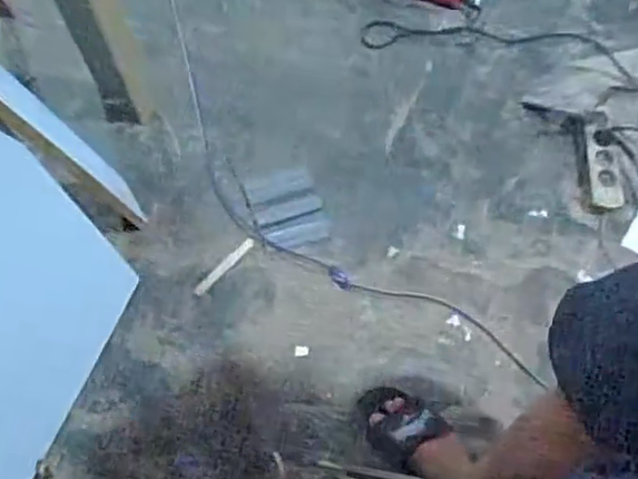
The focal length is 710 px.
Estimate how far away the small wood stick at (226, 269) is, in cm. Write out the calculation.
Edges: (194, 295), (254, 239)
Real size ≈ 14.3 cm
Apparent size = √((254 − 194)² + (295 − 239)²) = 82 px
Distance from the camera = focal length × real size ÷ apparent size = 710 × 14.3 ÷ 82 = 123.8 cm
